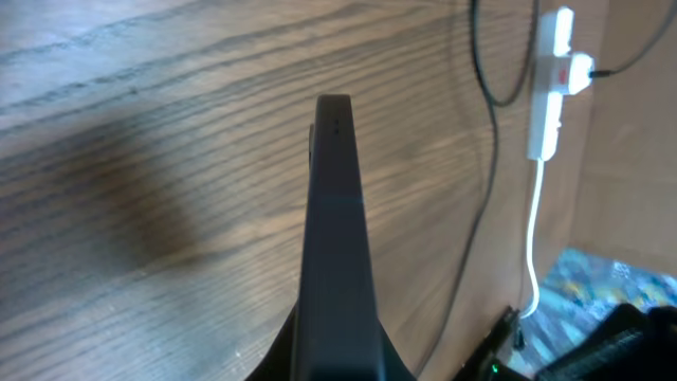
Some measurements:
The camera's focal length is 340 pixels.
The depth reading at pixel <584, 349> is 196 millimeters.
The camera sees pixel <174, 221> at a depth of 173 millimeters.
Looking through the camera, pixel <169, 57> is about 156 millimeters away.
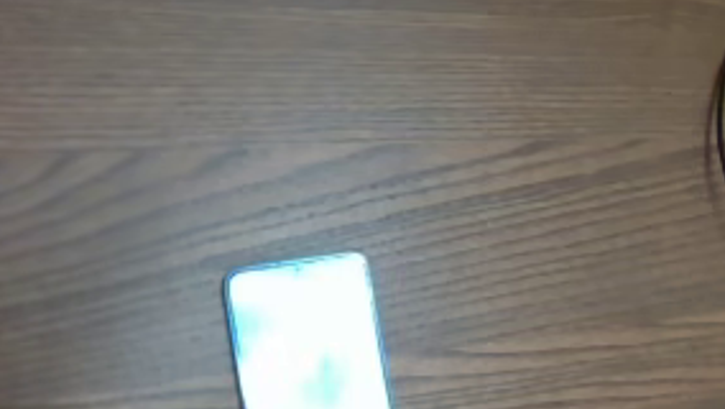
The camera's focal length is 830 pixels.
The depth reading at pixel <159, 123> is 454 millimeters.
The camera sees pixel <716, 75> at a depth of 554 millimeters.
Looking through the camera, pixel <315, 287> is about 446 millimeters away.
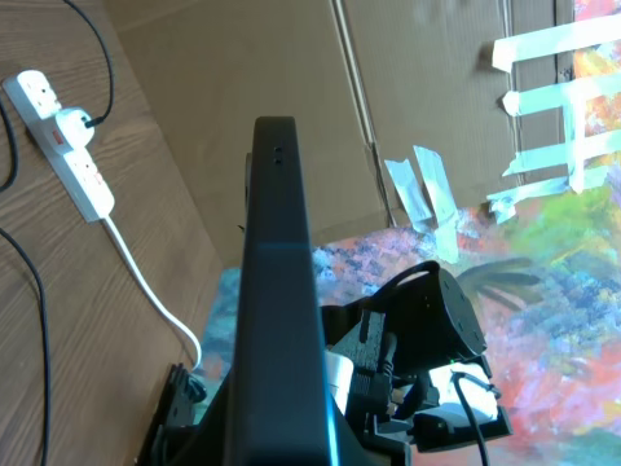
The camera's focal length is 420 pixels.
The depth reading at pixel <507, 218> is 1043 millimeters.
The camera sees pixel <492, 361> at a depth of 1262 millimeters.
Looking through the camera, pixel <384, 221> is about 1037 millimeters away.
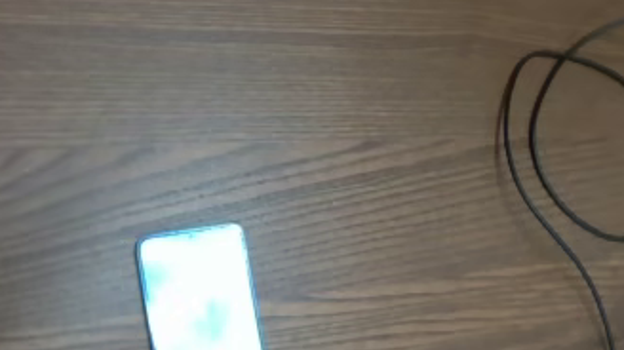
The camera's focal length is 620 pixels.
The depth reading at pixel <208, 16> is 492 millimeters.
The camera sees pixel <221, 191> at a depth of 462 millimeters.
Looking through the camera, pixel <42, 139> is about 427 millimeters away.
